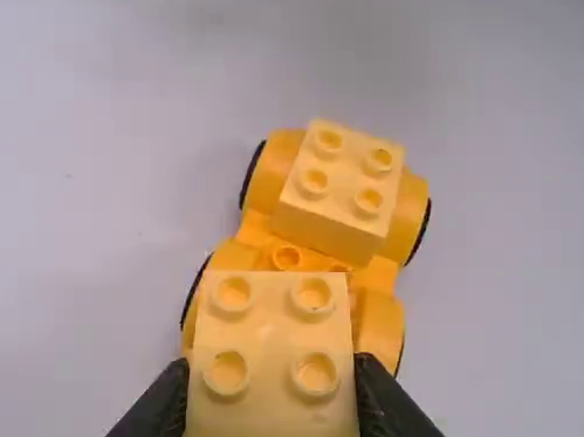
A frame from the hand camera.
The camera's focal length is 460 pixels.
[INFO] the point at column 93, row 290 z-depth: 14.6 cm
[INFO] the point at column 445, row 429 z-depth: 14.2 cm
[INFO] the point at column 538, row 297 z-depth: 17.4 cm
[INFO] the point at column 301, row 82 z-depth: 21.5 cm
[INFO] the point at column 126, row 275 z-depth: 15.1 cm
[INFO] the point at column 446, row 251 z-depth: 17.8 cm
